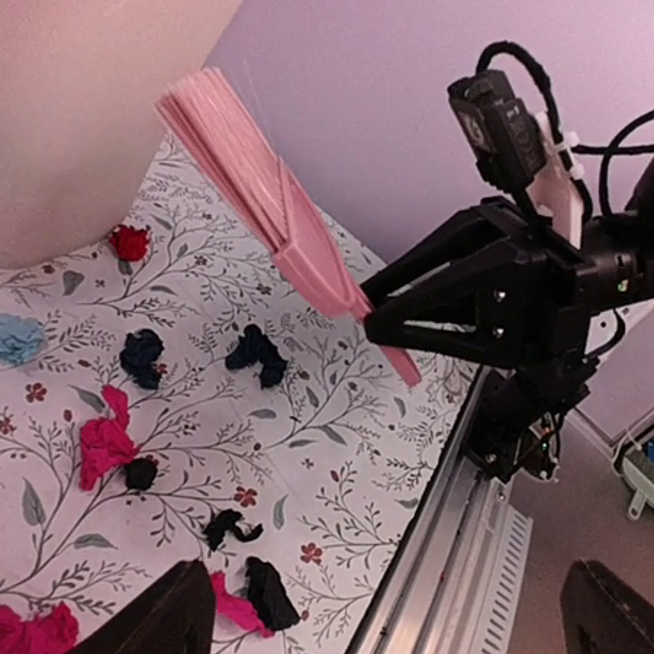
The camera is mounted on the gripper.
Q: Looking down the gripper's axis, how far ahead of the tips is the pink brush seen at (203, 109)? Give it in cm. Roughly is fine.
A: around 9 cm
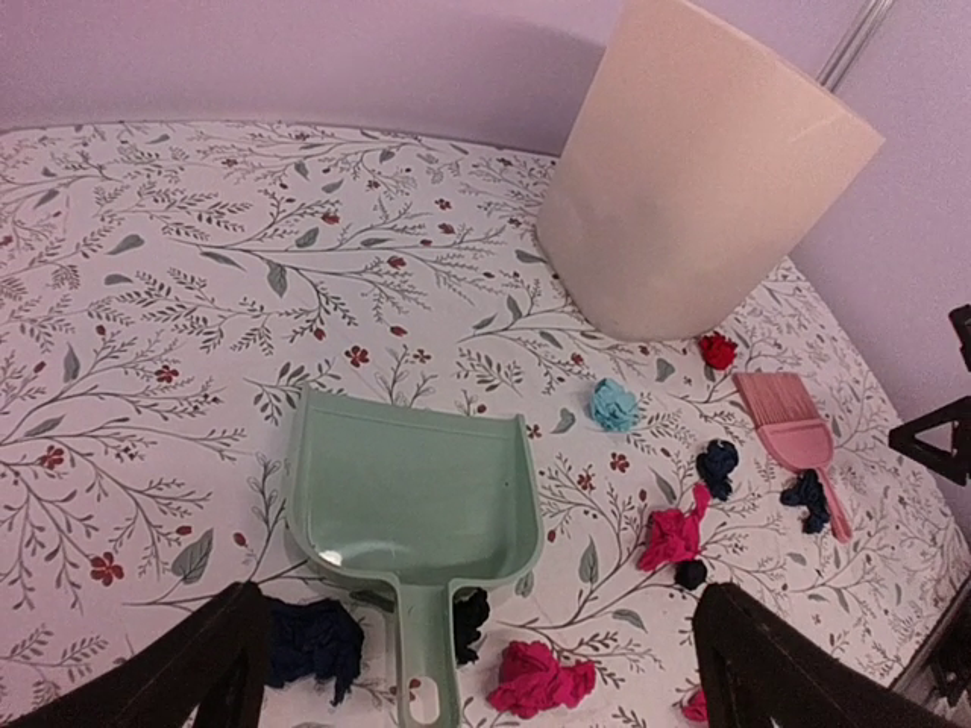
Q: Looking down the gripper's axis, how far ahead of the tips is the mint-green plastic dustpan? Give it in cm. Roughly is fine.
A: around 16 cm
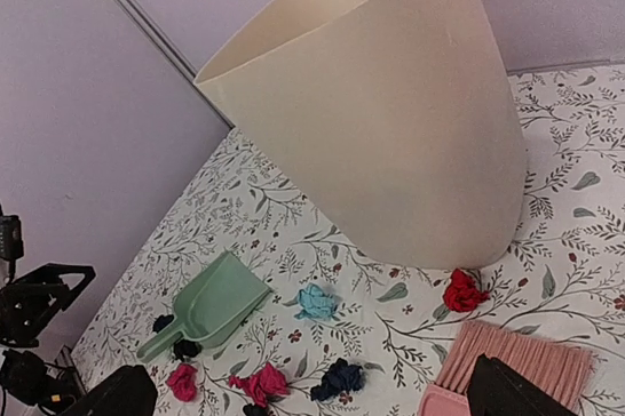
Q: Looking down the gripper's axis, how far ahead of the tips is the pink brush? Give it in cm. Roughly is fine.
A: around 8 cm
